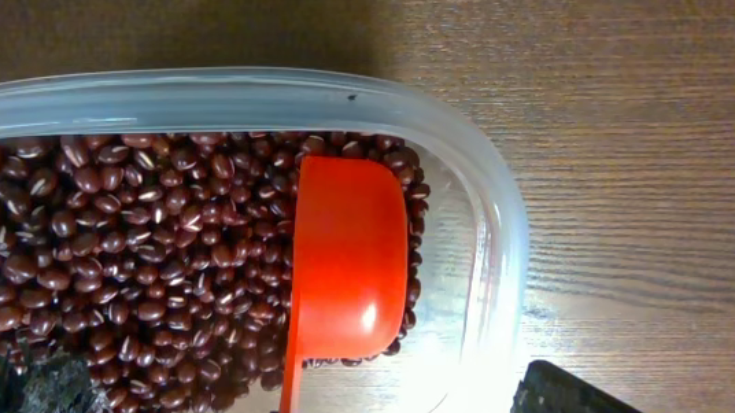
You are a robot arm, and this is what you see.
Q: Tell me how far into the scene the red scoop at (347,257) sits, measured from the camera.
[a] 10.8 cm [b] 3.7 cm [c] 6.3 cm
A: a
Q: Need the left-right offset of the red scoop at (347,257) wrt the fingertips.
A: right by 0.9 cm
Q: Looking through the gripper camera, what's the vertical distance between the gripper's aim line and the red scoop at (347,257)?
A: up by 1.7 cm
